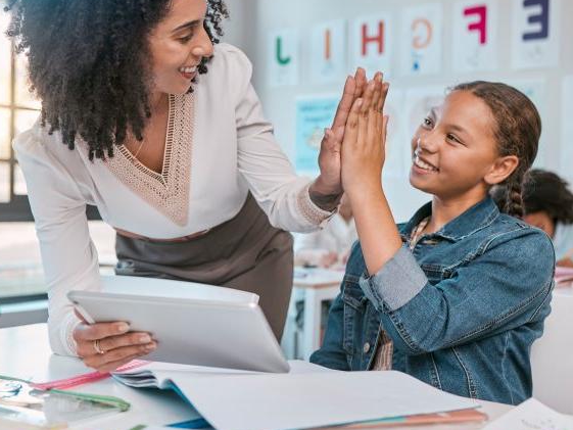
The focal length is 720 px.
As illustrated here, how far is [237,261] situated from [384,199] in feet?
1.84

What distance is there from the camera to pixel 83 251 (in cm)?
130

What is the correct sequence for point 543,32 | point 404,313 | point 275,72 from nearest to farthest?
1. point 404,313
2. point 543,32
3. point 275,72

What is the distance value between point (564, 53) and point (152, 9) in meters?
2.84

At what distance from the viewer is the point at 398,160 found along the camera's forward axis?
410cm

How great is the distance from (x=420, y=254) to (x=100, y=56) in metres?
0.64

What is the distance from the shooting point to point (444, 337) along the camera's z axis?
1.05 m

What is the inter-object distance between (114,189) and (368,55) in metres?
3.11

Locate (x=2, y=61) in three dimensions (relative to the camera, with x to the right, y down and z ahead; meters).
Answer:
(-1.53, -0.83, 3.89)

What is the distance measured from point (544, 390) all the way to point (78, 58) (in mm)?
940

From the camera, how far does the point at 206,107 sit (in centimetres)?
138

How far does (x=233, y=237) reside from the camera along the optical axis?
1.57 meters

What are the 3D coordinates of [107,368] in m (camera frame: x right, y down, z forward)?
(-0.24, 0.21, 0.97)

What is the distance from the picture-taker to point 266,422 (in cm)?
68

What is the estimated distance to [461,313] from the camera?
1052mm

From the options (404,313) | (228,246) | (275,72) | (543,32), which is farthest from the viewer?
(275,72)

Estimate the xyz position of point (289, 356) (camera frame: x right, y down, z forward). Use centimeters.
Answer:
(2, 70, 355)

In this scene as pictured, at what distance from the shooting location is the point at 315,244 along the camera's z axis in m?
3.84

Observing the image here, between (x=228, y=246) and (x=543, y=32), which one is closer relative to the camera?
(x=228, y=246)

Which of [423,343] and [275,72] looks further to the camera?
[275,72]

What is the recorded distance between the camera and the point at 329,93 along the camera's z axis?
4400 mm

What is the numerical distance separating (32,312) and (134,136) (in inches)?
114
